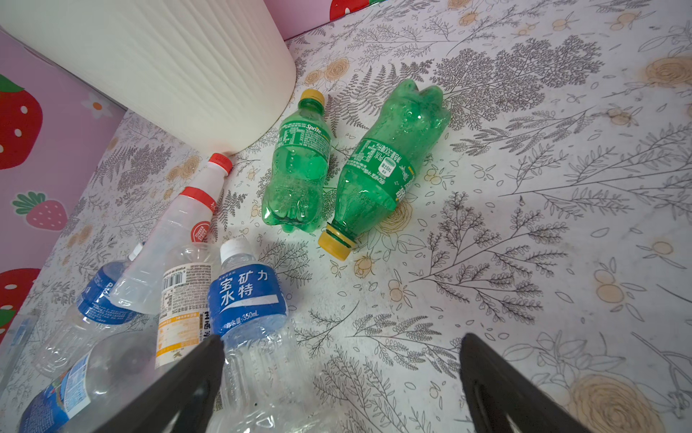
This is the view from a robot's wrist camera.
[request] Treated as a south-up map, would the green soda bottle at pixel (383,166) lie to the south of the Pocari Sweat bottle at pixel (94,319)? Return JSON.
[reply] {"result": "yes"}
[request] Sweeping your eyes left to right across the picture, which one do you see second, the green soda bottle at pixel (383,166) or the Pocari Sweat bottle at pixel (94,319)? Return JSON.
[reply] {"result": "the green soda bottle"}
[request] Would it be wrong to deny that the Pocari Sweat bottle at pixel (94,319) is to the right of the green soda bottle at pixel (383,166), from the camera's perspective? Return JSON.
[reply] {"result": "no"}
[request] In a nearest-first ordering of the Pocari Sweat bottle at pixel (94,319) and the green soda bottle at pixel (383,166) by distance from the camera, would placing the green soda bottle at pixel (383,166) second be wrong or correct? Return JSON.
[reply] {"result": "wrong"}
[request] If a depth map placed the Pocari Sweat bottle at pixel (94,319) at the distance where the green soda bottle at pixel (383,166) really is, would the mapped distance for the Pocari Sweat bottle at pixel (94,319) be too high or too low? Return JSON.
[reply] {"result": "too low"}
